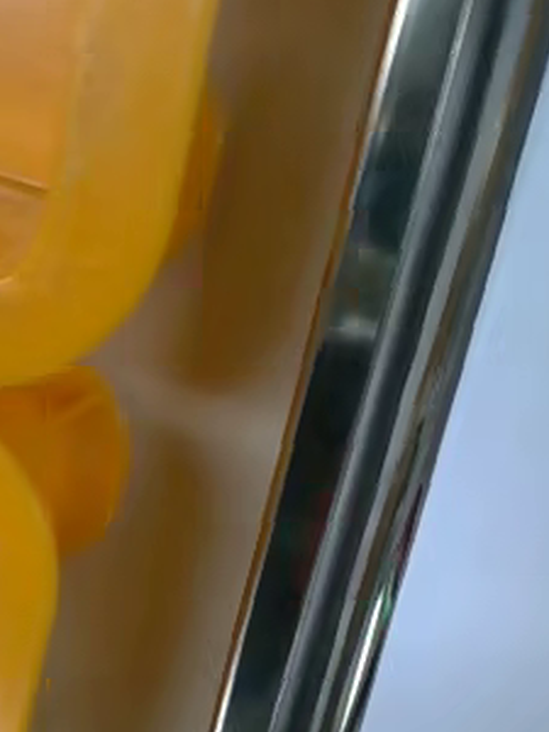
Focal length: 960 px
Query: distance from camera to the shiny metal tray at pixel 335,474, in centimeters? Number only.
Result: 17.0
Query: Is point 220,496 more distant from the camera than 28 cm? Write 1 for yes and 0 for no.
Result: 0
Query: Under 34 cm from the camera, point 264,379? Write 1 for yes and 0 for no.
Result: 1
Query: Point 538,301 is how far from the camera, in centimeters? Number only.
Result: 18.5
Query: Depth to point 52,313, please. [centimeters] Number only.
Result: 12.9
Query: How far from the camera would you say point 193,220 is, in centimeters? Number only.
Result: 19.3
